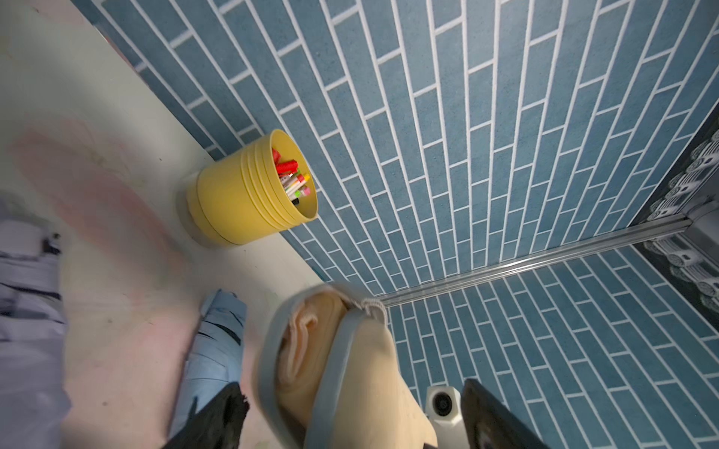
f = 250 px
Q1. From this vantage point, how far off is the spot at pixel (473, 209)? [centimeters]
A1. 60.4 cm

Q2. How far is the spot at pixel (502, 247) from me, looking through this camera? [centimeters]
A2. 73.3 cm

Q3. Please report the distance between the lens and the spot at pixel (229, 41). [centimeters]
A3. 34.1 cm

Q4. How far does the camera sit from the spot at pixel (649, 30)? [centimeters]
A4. 36.6 cm

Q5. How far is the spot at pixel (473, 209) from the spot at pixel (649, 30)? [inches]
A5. 13.7 in

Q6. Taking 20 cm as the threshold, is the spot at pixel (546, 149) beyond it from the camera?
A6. yep

